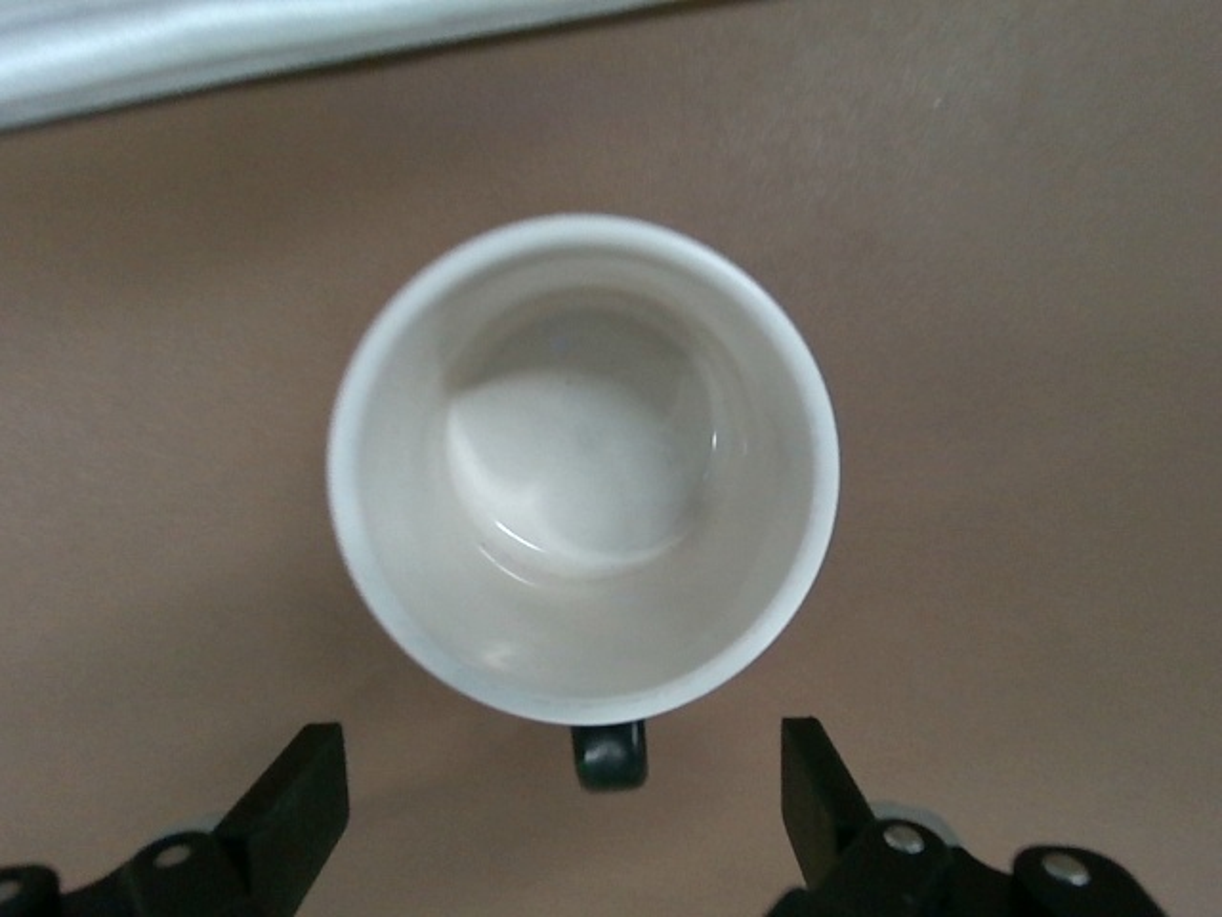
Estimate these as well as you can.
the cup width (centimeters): 14
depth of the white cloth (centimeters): 20
